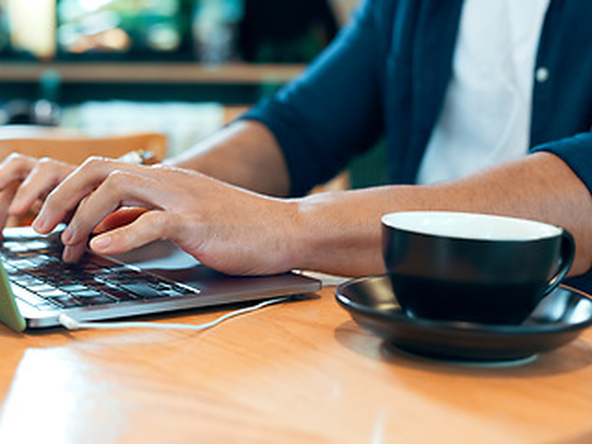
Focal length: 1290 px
The camera sees the chair at 65,148 at a depth of 69 inches.
In terms of distance to the camera, between the surface at 589,19 and the white cable the larger belongs to the surface at 589,19.
The laptop keyboard sits 39 inches from the camera.
Seen from the camera, the surface at 95,315 lies at a depth of 35 inches.
From where the picture was taken, the surface at 102,322 is about 36 inches away.
The surface at 557,45 appears at a camera distance of 55 inches.
